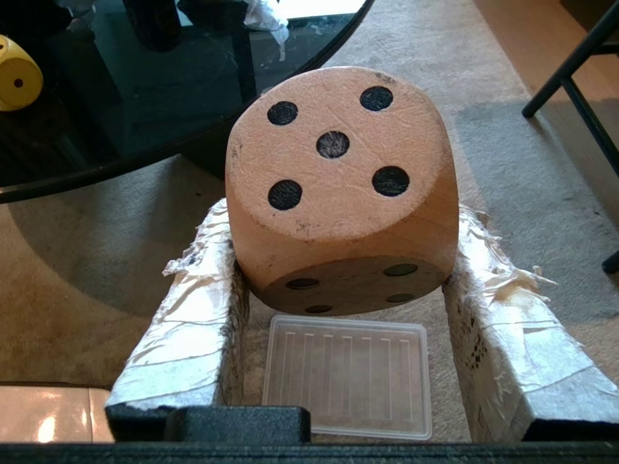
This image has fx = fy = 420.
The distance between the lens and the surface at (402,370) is 0.699 metres.
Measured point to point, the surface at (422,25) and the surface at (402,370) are 0.928 metres apart.
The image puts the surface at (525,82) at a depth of 1.041 metres.
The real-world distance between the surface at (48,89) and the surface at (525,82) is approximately 1.043 metres.
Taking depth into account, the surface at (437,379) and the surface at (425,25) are 0.934 metres apart.
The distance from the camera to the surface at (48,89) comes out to 0.416 metres.
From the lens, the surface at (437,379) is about 0.698 metres away.
